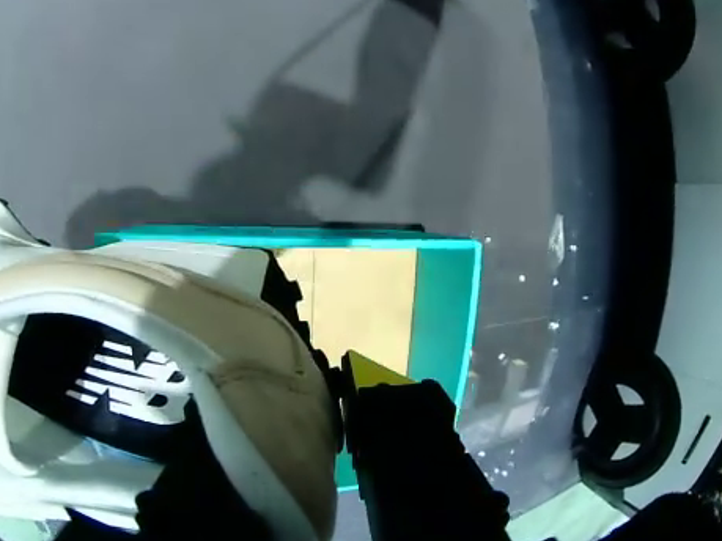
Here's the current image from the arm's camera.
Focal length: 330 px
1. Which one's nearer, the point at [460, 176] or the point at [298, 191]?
point at [298, 191]
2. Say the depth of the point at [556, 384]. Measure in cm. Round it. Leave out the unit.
179
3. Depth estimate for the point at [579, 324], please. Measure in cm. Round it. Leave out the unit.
175
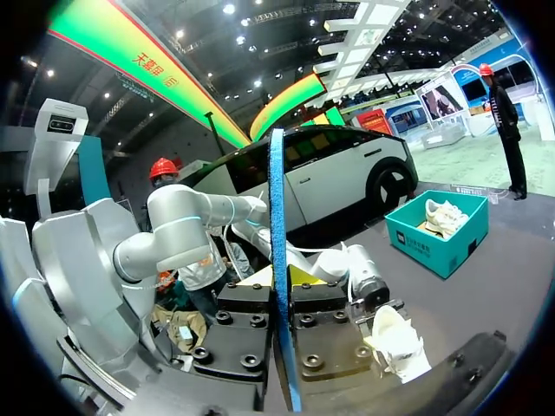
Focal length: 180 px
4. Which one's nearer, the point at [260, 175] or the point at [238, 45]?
point at [260, 175]
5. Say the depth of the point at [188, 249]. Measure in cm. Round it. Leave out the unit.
35
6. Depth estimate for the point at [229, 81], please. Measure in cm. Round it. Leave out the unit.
525
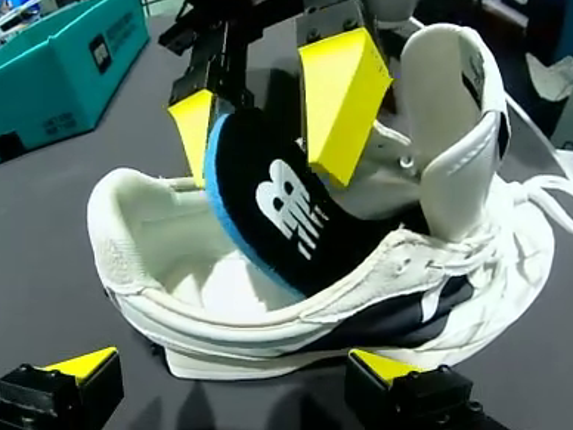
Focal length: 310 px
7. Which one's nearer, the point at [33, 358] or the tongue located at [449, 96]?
tongue located at [449, 96]
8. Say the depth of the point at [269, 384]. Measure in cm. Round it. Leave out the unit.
17
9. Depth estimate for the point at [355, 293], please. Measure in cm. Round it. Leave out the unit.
10
